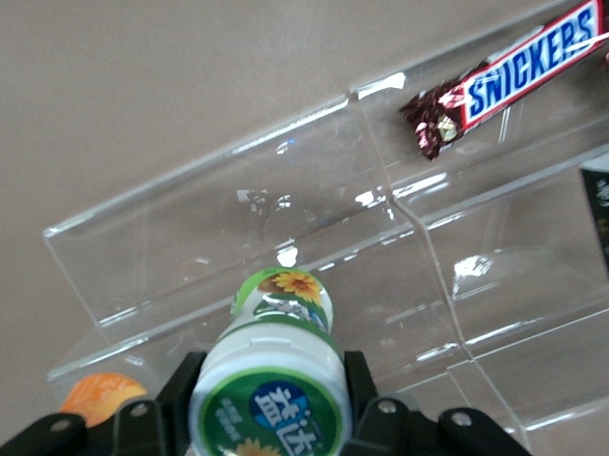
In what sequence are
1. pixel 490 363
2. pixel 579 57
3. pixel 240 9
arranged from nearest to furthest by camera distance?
pixel 579 57 < pixel 240 9 < pixel 490 363

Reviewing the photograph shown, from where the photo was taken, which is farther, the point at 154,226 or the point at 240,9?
the point at 154,226

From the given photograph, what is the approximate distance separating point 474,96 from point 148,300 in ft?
0.89

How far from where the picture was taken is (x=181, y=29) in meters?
0.28

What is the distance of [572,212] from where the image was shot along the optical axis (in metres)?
0.30

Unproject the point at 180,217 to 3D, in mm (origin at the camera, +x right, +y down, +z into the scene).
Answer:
(-94, -8, 302)

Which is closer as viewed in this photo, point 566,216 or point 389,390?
point 566,216

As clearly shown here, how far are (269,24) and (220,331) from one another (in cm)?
23.2

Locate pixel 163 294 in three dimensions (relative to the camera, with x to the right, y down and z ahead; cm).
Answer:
(-11.1, 5.3, 31.4)

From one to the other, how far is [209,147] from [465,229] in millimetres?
200

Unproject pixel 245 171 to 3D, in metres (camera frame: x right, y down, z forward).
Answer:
(-0.044, -0.042, 0.295)

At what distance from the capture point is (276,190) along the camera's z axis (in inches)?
11.71

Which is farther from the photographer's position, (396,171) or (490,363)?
(490,363)

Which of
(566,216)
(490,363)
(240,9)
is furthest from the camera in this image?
(490,363)

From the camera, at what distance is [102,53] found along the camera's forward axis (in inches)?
11.04

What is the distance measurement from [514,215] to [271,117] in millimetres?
193

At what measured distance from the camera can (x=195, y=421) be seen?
12.6cm

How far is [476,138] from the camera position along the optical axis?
28.7 cm

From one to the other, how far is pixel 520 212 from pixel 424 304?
99 millimetres

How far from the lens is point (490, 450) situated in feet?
0.28

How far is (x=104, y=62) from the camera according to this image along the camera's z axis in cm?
28.2

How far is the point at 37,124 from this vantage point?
0.29m

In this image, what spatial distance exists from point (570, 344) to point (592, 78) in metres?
0.20
